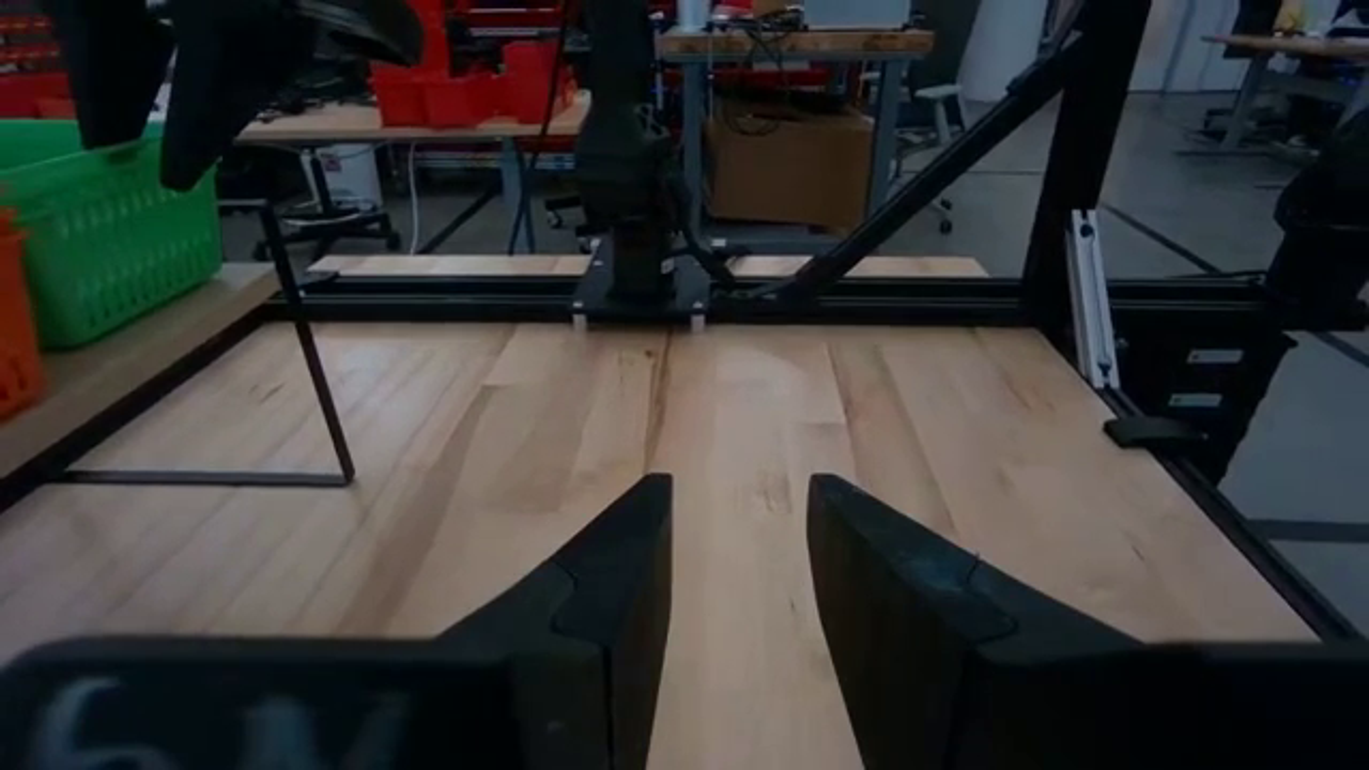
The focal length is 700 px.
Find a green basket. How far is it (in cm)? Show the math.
Position in the image: (120, 236)
Opposite edges: (111, 148), (111, 330)
Size in pixels = 330 - 148 = 182 px
Actual size ~ 7.2 cm
Distance = focal length * actual size / size in pixels = 700 * 7.2 / 182 = 27.7 cm
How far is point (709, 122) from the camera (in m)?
2.28
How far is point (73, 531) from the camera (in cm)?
40.6
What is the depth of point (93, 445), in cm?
48.5
